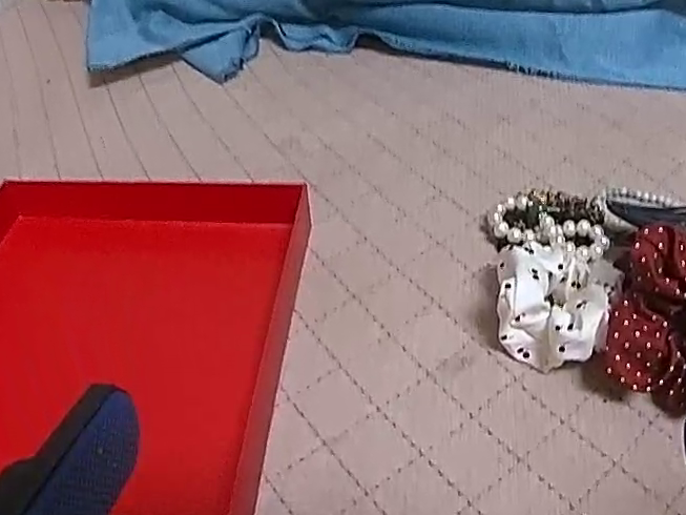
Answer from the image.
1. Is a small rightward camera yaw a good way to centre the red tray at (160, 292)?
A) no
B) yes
A)
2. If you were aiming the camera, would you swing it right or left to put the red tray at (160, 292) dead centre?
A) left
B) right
A)
